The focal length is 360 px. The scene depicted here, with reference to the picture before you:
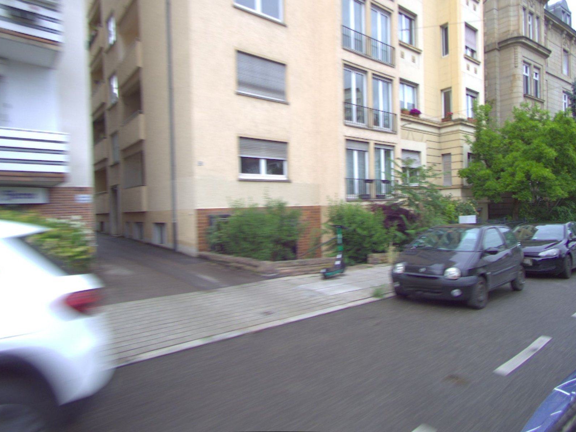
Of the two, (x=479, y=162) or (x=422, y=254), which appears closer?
(x=422, y=254)

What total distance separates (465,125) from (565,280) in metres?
12.9

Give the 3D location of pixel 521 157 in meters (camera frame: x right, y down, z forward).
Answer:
(10.94, -2.63, 17.08)

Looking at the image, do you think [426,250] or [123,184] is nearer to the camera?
[426,250]

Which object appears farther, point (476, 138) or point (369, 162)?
point (476, 138)

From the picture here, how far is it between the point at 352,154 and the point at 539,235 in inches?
270

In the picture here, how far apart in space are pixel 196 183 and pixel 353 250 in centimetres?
545

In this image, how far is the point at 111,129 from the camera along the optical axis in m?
17.9

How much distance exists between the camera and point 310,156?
1412cm

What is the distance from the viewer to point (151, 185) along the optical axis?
1388 centimetres

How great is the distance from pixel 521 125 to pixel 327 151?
37.2 ft

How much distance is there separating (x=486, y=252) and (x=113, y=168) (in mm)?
16955

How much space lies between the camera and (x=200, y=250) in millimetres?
11126

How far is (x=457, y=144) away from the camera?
19.7 meters

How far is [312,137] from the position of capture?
1421 cm

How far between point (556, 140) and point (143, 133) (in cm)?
1790

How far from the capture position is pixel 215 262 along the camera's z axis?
10.2 metres

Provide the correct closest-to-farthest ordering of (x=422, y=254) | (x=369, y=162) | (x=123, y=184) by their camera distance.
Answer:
1. (x=422, y=254)
2. (x=369, y=162)
3. (x=123, y=184)

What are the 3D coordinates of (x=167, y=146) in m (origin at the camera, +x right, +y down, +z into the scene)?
(-4.31, -2.39, 12.59)

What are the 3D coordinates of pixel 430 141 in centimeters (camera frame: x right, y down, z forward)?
(774, -393, 1968)

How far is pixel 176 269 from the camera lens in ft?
29.7

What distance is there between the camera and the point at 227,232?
34.7 ft

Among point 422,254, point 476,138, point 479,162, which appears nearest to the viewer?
point 422,254
